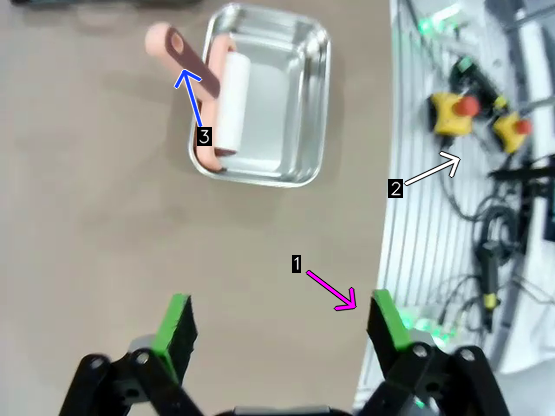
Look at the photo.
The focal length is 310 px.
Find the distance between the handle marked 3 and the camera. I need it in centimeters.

Approximately 19.6 cm.

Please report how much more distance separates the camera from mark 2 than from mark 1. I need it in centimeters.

Approximately 21.6 cm.

